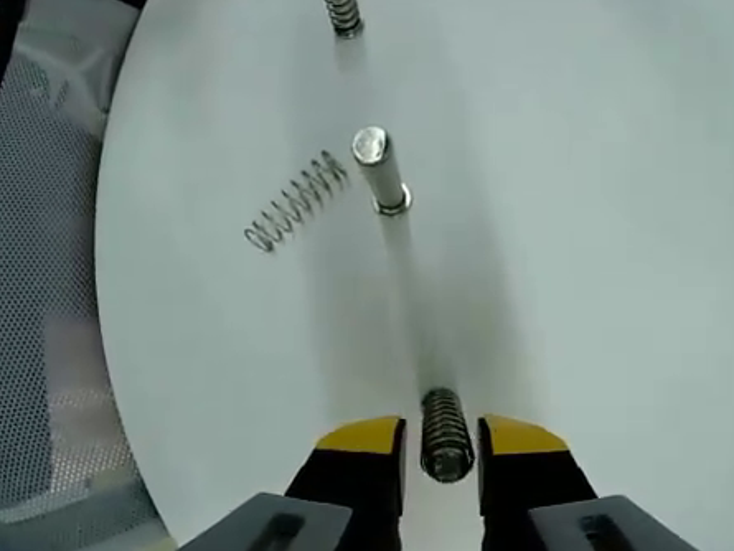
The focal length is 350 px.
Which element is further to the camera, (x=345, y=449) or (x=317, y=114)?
(x=317, y=114)

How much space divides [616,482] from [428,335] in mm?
127

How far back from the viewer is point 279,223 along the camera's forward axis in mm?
157

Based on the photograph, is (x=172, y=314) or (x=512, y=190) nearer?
(x=512, y=190)

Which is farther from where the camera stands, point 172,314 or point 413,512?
point 172,314

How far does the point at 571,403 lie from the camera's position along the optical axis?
0.13 meters

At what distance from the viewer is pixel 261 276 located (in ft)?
0.51

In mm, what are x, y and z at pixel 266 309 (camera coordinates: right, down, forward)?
(-46, 15, 155)

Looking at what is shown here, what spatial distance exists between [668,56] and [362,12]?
19.9 cm

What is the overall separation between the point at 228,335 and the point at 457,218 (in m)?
0.12

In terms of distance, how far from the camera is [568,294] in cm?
13.3

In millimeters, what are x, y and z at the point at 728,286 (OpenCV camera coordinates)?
(195, 8, 114)

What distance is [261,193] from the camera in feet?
0.52

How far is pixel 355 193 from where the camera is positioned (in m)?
0.15

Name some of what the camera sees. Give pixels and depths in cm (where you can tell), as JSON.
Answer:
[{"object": "loose spring", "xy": [297, 202], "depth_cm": 15.6}, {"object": "mesh chair", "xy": [20, 373]}]

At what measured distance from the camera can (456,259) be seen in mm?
142

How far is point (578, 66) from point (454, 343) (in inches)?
6.29

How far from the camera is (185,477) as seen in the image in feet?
0.52
